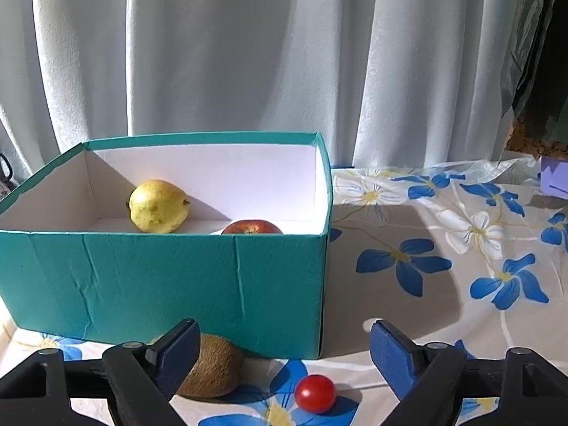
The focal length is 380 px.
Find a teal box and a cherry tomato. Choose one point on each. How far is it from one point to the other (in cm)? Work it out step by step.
Teal box: at (150, 285), depth: about 24.4 cm
Cherry tomato: at (315, 393), depth: about 23.0 cm
Offset across the image: about 12.8 cm
Depth offset = 24.4 - 23.0 = 1.4 cm
Straight-line distance = sqrt(offset across the image^2 + depth offset^2) = sqrt(12.8^2 + 1.4^2) = 12.9 cm
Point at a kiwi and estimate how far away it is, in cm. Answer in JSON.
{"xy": [217, 372], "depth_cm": 23.1}
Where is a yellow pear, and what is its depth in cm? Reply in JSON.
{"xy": [157, 206], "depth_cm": 39.1}
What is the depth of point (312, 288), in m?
0.24
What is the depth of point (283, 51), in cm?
49.5
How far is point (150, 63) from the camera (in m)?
0.46
